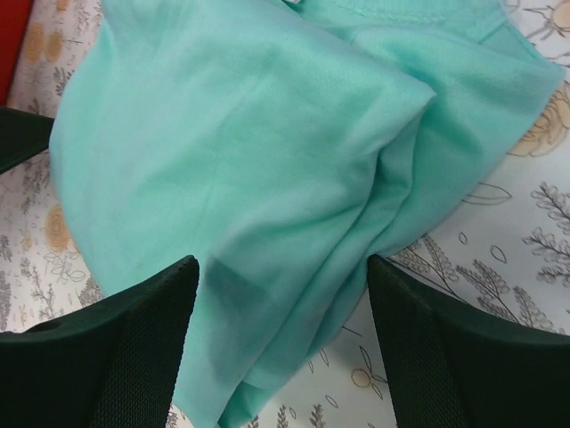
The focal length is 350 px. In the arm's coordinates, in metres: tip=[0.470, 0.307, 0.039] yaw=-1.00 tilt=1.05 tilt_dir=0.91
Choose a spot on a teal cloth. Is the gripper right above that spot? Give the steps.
Teal cloth: at (273, 140)
Going straight down, the gripper lands at: (282, 262)
Offset right in the picture ~ 0.006 m (as if seen from straight overhead; perspective puts the point's pixel left of the landing spot)
Offset up in the picture ~ 0.048 m
Picture right, in the arm's axes = (cos(yaw), sin(yaw)) = (cos(-1.00), sin(-1.00)) = (0.540, -0.841)
Picture up, in the arm's axes = (-sin(yaw), cos(yaw)) = (0.841, 0.540)
Move = offset right * picture right + offset up * picture up = 0.006 * (0.540, -0.841) + 0.048 * (0.841, 0.540) = (0.044, 0.021) m
New position = tip + move = (0.470, 0.307) + (0.044, 0.021) = (0.514, 0.328) m
Distance to move = sqrt(0.044**2 + 0.021**2) = 0.049 m
Lined up (within 0.02 m)? 0.049 >= 0.02, so no
